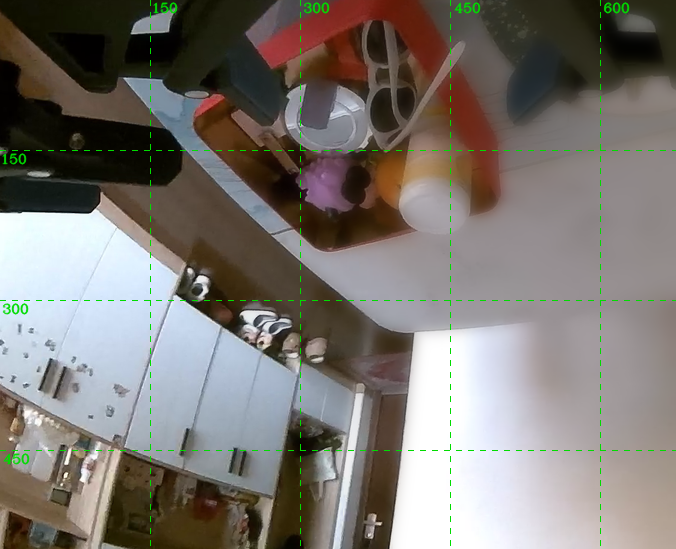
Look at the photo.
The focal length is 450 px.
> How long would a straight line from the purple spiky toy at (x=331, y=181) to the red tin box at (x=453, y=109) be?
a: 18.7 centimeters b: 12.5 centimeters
b: 12.5 centimeters
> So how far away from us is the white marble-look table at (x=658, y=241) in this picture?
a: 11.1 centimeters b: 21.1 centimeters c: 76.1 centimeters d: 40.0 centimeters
d: 40.0 centimeters
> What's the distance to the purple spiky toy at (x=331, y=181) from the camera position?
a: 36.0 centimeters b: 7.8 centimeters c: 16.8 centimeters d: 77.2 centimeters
a: 36.0 centimeters
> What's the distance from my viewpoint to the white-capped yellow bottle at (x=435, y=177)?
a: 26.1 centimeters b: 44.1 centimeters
a: 26.1 centimeters
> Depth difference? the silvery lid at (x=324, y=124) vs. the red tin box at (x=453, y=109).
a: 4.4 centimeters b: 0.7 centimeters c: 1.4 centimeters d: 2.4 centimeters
a: 4.4 centimeters
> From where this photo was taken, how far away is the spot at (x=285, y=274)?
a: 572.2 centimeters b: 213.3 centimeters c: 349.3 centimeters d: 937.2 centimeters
b: 213.3 centimeters
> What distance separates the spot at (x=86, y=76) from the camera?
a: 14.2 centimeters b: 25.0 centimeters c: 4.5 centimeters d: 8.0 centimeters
d: 8.0 centimeters
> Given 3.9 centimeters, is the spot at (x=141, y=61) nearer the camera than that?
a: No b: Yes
a: No
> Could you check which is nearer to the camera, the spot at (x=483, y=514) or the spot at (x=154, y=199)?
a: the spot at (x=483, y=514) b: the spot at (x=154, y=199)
a: the spot at (x=483, y=514)
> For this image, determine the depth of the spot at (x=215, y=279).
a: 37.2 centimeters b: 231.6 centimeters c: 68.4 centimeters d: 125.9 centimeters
b: 231.6 centimeters
